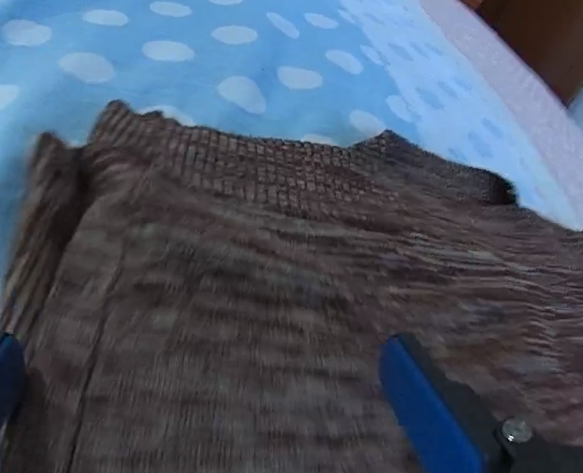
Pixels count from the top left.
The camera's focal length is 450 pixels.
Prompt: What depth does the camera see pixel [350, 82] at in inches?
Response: 12.0 in.

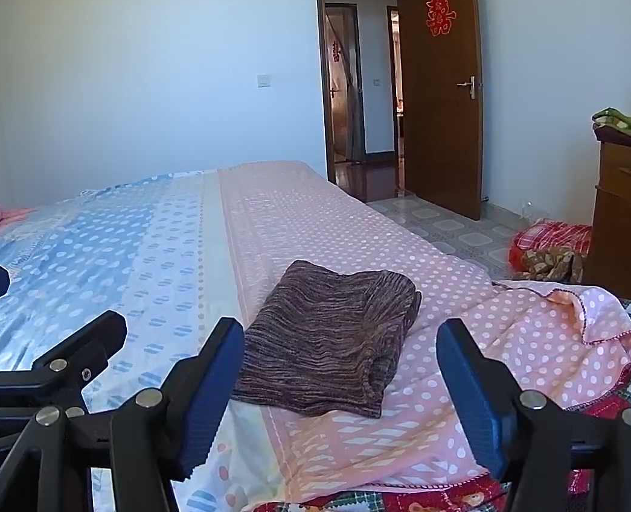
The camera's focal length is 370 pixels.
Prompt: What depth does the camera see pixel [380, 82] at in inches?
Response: 169.5 in.

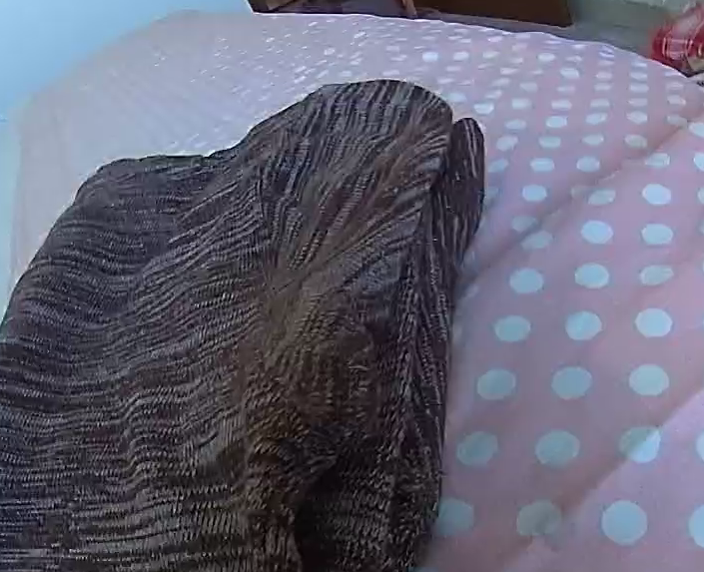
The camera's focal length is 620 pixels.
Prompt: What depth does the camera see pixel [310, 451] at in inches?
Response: 4.7 in.

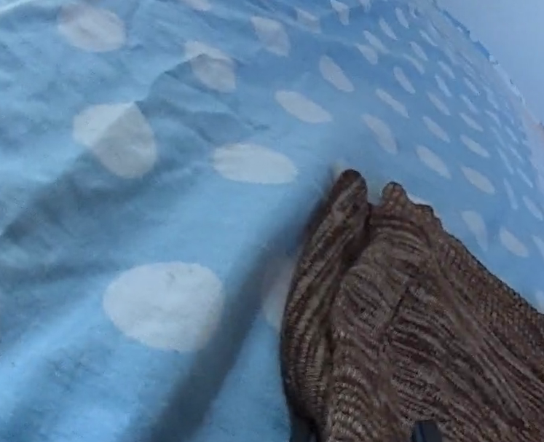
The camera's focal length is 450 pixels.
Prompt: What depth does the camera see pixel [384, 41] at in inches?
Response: 14.7 in.

